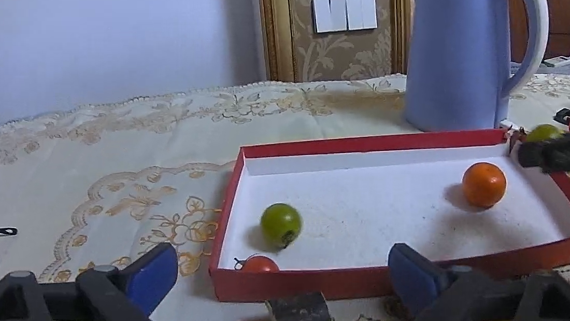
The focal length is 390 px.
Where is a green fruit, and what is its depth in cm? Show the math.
Pixel: (281, 223)
Edge pixels: (266, 208), (294, 239)
Apparent size = sqrt((294 - 266)**2 + (239 - 208)**2) = 42 px
Real size ~ 3.4 cm
Distance from the camera = focal length * real size / apparent size = 390 * 3.4 / 42 = 31.6 cm
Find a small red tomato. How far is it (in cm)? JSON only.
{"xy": [258, 262], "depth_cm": 26.1}
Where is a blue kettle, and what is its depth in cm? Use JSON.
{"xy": [459, 82], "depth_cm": 43.7}
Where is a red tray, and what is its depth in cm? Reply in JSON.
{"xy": [365, 194], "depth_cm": 36.6}
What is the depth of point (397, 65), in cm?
101.9
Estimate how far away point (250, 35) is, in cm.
99.0
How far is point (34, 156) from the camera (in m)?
0.519
